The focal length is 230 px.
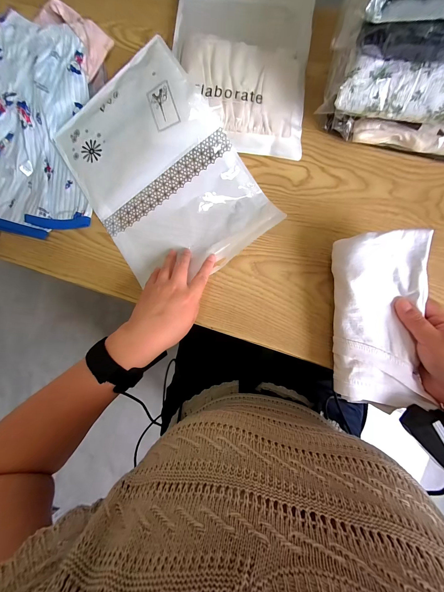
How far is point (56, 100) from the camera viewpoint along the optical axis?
40.5cm

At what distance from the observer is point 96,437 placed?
3.169 ft

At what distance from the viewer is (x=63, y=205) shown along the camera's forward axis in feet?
1.297

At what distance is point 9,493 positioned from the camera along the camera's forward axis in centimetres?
22.3

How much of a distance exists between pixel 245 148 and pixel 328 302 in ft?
0.868

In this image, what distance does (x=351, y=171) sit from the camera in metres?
0.359

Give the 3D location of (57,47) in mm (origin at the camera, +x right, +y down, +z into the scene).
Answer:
(-296, -445, 419)

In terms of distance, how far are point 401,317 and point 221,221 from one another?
0.897 feet

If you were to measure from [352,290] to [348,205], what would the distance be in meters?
0.152

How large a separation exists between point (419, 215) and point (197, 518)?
0.441 m

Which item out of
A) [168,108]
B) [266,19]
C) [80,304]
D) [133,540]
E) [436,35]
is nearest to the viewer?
[133,540]

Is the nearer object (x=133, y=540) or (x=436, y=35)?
(x=133, y=540)

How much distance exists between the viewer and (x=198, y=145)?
1.168 feet

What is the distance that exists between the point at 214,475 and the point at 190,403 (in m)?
0.283

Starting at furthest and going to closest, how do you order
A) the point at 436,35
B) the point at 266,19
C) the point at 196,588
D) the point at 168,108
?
the point at 266,19 → the point at 168,108 → the point at 436,35 → the point at 196,588

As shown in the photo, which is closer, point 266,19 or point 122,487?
point 122,487

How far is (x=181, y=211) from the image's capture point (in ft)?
1.233

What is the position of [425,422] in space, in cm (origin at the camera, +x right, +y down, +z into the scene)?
(21.7, 13.5, 24.8)

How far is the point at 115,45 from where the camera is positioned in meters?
0.441

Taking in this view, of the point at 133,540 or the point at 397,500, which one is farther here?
the point at 397,500

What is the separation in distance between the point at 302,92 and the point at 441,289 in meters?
0.367

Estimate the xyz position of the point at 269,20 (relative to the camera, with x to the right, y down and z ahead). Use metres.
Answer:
(0.081, -0.477, 0.405)

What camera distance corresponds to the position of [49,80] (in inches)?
16.09
